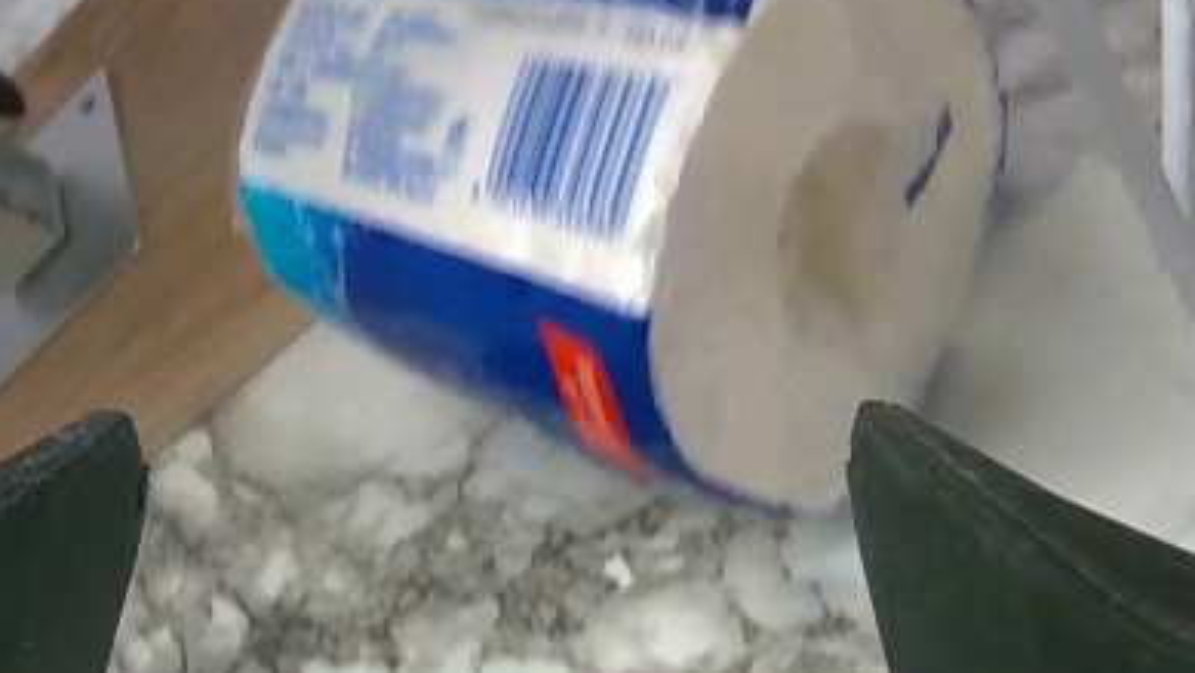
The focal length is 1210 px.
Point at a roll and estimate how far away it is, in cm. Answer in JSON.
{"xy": [631, 164], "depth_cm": 17.5}
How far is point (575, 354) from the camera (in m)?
0.183
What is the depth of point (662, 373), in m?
0.175
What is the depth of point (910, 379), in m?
0.227
